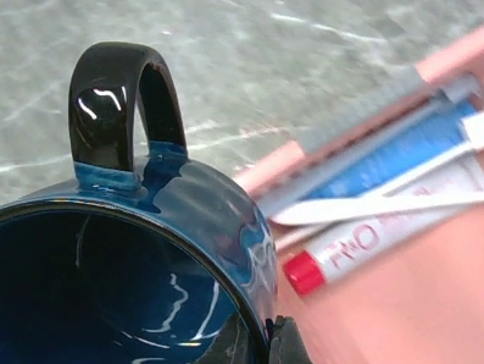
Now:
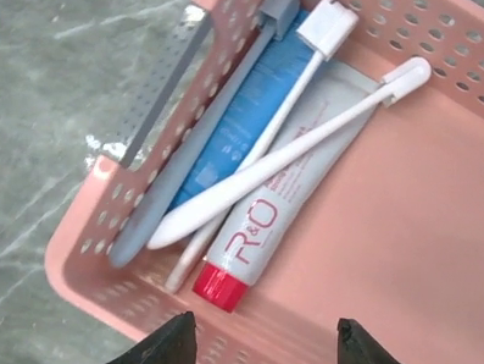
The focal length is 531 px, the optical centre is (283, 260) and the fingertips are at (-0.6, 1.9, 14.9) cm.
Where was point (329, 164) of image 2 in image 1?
[428, 226]
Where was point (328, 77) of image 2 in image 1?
[459, 162]
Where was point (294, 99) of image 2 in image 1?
[433, 167]
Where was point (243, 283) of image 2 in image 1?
[323, 279]
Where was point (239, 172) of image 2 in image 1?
[363, 198]
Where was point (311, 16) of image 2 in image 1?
[478, 115]
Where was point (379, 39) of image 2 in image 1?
out of view
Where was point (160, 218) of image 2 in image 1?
[291, 201]
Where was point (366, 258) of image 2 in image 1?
[414, 306]
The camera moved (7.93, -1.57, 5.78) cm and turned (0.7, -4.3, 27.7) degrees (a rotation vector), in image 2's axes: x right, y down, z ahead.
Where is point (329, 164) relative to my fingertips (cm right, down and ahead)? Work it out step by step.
Match in image 1: (428, 226)
Lens distortion: small
Without the rotation = (428, 226) rotated by (-0.7, 4.3, -27.7) degrees = (438, 157)
Disparity in x = 438 - 329 = 109 px
Pixels from centre = 438 - 283 = 155 px
Depth = (focal length * move right - pixels from centre * move ahead) / disparity = (531 * 7.93 - 155 * 5.78) / 109 = (4210.83 - 895.9) / 109 = 3314.93 / 109 = 30.4 cm
Right of the camera = (x - centre x) * depth / focal length = (329 - 283) * 30.4 / 531 = 2.6 cm
Down from the camera = (y - centre y) * depth / focal length = (164 - 260) * 30.4 / 531 = -5.5 cm
From the fingertips = (right, down, depth) - fingertips = (2.6, -5.5, 30.4) - (-0.6, 1.9, 14.9) = (3.2, -7.4, 15.5) cm
Between the fingers? no
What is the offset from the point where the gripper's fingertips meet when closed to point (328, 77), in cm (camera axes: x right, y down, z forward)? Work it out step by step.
Match in image 1: (459, 162)
Lens distortion: small
Without the rotation = (459, 162) rotated by (-0.7, 4.3, -27.7) degrees = (436, 85)
Disparity in x = 436 - 328 = 108 px
Pixels from centre = 436 - 283 = 153 px
Depth = (focal length * move right - pixels from centre * move ahead) / disparity = (531 * 7.93 - 153 * 5.78) / 108 = (4210.83 - 884.34) / 108 = 3326.49 / 108 = 30.8 cm
Right of the camera = (x - centre x) * depth / focal length = (328 - 283) * 30.8 / 531 = 2.6 cm
Down from the camera = (y - centre y) * depth / focal length = (77 - 260) * 30.8 / 531 = -10.6 cm
From the fingertips = (right, down, depth) - fingertips = (2.6, -10.6, 30.8) - (-0.6, 1.9, 14.9) = (3.2, -12.5, 15.9) cm
Between the fingers? no
